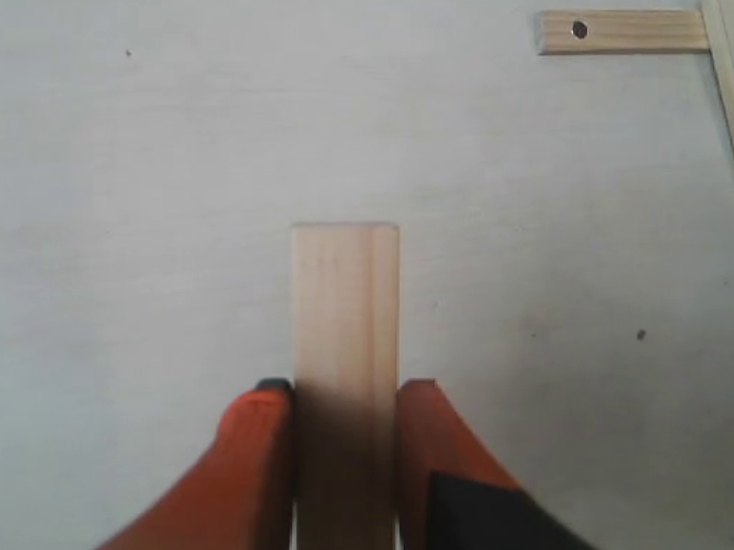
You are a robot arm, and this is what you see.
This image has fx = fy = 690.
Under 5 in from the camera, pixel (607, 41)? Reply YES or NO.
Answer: NO
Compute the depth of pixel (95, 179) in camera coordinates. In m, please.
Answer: 0.250
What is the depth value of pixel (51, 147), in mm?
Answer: 246
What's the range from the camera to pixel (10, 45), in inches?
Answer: 9.7
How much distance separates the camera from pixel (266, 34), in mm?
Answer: 275
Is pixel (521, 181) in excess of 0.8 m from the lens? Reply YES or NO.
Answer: NO
